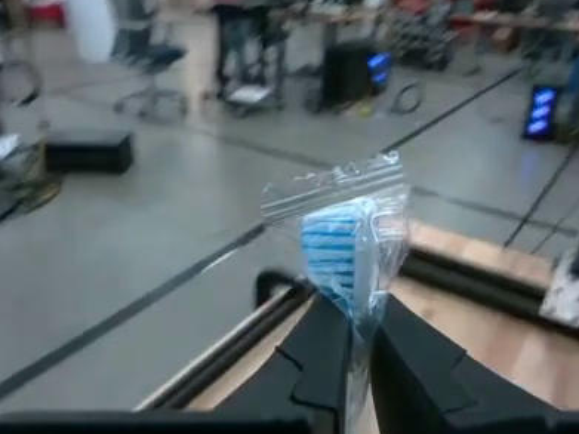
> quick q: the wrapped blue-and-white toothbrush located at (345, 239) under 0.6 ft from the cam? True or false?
true
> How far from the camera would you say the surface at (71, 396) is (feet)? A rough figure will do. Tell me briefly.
It's roughly 5 ft from the lens.
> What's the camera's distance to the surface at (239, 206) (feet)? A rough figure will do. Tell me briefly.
That's 9 ft.
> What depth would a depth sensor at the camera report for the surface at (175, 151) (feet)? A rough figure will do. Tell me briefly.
Looks like 12 ft.
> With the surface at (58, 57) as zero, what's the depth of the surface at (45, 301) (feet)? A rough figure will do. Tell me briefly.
Just about -12 ft.
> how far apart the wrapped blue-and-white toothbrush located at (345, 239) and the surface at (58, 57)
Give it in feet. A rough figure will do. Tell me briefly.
21 ft or so.
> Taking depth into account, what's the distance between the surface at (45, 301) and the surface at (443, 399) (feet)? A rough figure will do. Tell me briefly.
About 8 ft, straight-line.
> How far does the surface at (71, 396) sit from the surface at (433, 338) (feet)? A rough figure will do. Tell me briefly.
approx 6 ft
